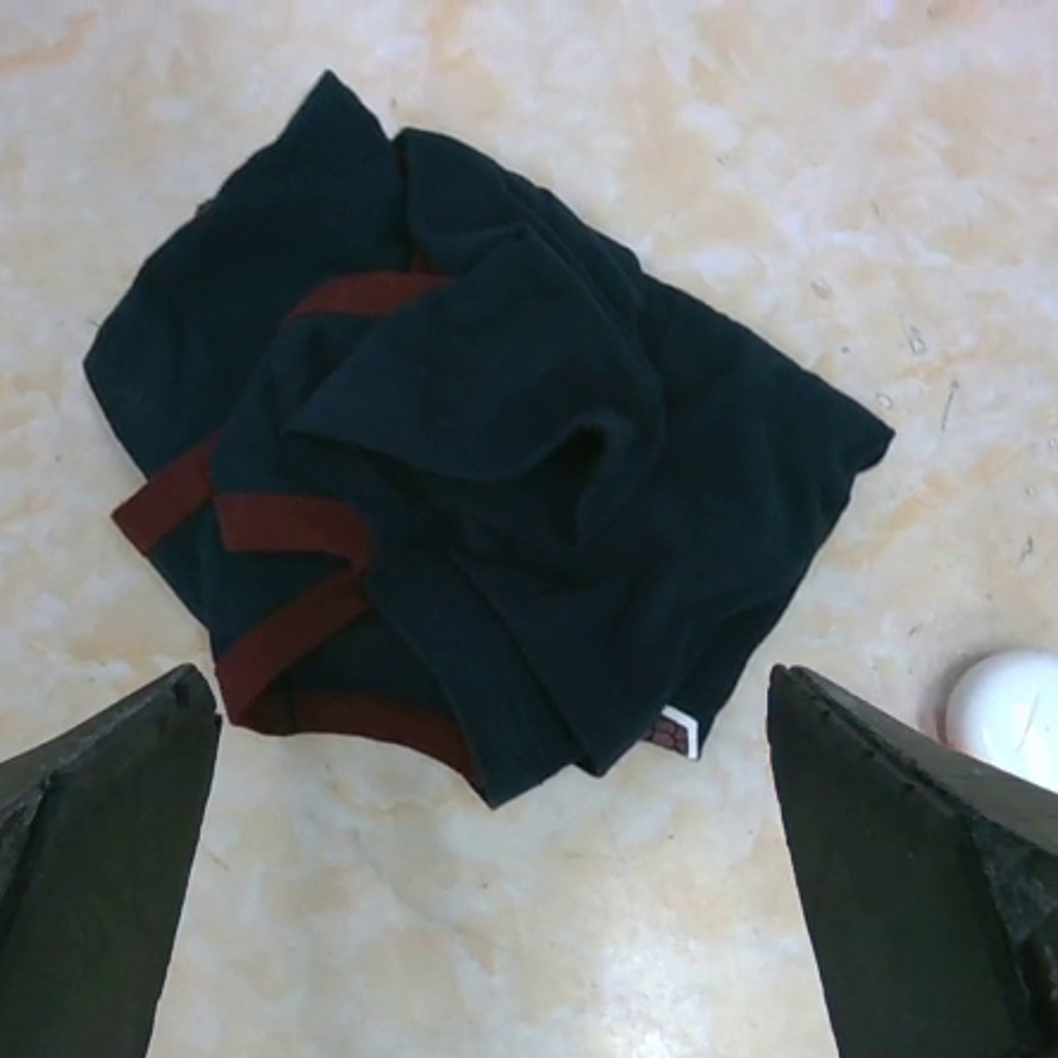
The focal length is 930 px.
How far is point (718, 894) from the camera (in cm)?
30.0
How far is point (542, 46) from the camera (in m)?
0.360
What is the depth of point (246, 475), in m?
0.275
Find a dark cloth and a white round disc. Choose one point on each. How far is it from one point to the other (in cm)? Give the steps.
Dark cloth: at (520, 499), depth: about 27.6 cm
White round disc: at (1030, 713), depth: about 28.2 cm
Offset across the image: about 16.9 cm
Depth offset = 28.2 - 27.6 = 0.6 cm
Straight-line distance = sqrt(offset across the image^2 + depth offset^2) = sqrt(16.9^2 + 0.6^2) = 16.9 cm
